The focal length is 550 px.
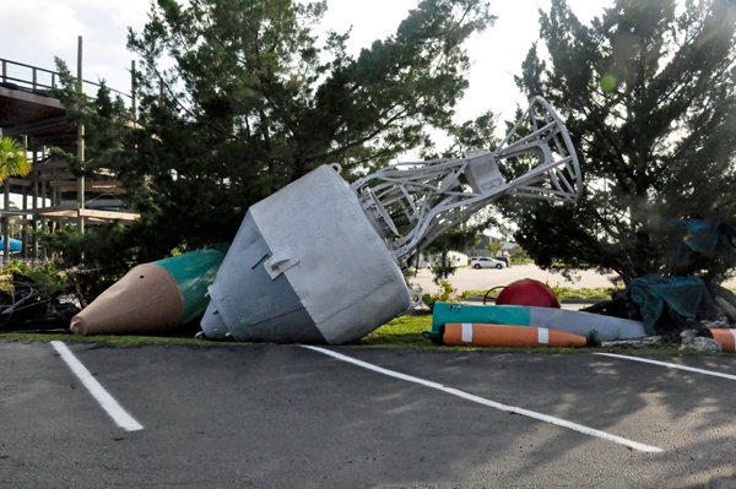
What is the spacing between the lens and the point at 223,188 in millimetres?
11961

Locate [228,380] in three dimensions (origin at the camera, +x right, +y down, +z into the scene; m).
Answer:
(-1.52, 1.49, 5.99)

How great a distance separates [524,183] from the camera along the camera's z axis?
9.84 m

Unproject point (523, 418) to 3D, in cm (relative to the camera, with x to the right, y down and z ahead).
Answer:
(136, 153, 482)

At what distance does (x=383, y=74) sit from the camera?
11203 mm

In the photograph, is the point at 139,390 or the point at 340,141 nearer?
the point at 139,390

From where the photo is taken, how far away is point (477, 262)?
53.8m

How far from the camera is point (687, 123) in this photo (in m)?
10.9

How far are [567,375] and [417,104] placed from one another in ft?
26.0

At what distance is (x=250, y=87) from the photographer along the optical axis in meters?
11.3

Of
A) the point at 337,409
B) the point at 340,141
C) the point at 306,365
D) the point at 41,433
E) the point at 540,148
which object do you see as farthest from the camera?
the point at 340,141

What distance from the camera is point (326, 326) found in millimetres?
8125

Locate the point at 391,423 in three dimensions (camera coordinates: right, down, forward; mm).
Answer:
(203, 1519, 4645)

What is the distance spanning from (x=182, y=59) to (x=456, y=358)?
9642mm

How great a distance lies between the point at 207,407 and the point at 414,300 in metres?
4.95

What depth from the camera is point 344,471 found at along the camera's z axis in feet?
11.9

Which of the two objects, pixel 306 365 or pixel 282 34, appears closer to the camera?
pixel 306 365

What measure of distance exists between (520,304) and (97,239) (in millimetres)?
9300

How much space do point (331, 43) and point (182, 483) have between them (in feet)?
35.1

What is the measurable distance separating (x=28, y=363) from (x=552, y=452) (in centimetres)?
595

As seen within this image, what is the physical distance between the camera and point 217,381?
5.93 m

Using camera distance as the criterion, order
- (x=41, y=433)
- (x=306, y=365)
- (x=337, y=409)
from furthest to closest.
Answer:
(x=306, y=365) > (x=337, y=409) > (x=41, y=433)

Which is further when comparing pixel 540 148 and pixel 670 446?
pixel 540 148
